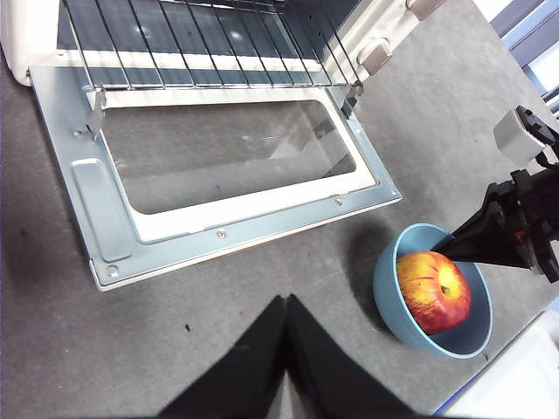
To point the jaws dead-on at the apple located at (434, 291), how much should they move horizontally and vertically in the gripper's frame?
To center the apple located at (434, 291) on the tool axis, the gripper moves 129 mm right and 117 mm down.

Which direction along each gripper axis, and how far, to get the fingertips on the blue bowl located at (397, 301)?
Shift 92 mm right, 116 mm down and 177 mm forward.

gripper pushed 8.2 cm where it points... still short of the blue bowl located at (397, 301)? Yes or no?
Yes

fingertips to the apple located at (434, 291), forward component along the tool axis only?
196 mm.

